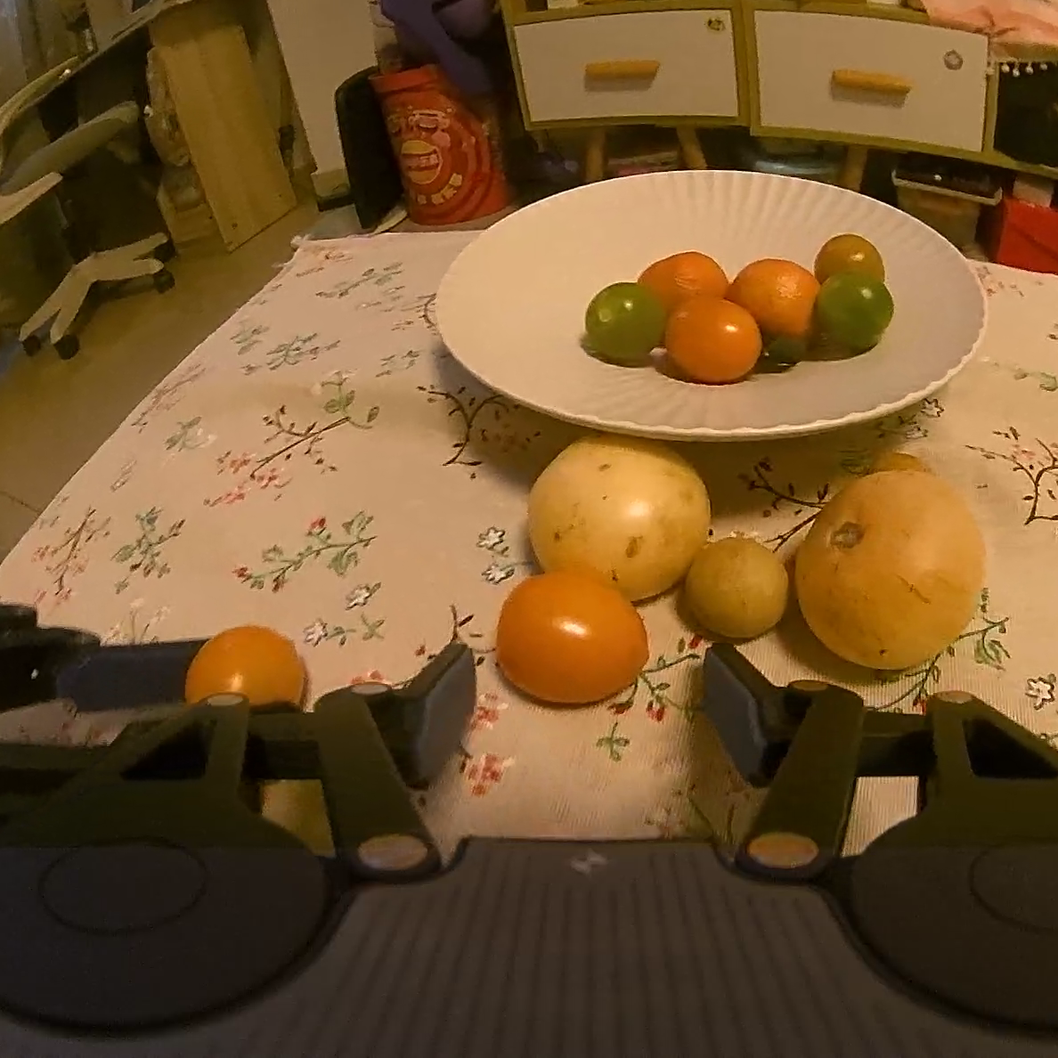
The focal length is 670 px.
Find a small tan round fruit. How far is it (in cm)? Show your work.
Pixel: (736, 589)
Edges: (710, 637), (763, 544)
Size in the image = sqrt((763 - 710)**2 + (637 - 544)**2) = 107 px
Real size ~ 2.8 cm
Distance = focal length * real size / size in the image = 670 * 2.8 / 107 = 17.5 cm
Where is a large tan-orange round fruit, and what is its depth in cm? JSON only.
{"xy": [891, 569], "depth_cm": 13.9}
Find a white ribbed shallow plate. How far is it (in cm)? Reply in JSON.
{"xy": [521, 293], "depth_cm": 26.4}
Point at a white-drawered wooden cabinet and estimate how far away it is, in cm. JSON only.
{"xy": [764, 70], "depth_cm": 82.6}
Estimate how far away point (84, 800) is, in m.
0.05
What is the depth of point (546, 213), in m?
0.29
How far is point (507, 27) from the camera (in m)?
0.89
